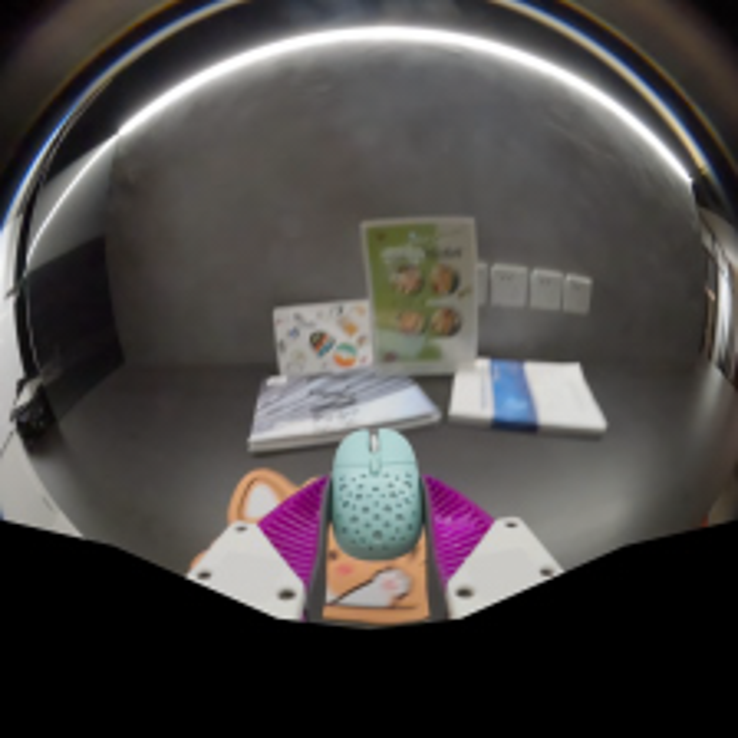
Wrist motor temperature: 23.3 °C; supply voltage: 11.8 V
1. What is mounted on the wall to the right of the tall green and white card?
A row of white wall plates
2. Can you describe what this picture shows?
A gripper with purple fingers is at a light teal mouse on a dark counter, with flat book-like items and two upright cards in front of a grey wall.
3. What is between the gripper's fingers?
A computer mouse with holes
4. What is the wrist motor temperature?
The wrist motor temperature is 23.3 °C.
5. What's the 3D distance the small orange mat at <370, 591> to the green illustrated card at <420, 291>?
48.9 centimetres
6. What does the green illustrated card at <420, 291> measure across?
20.6 centimetres
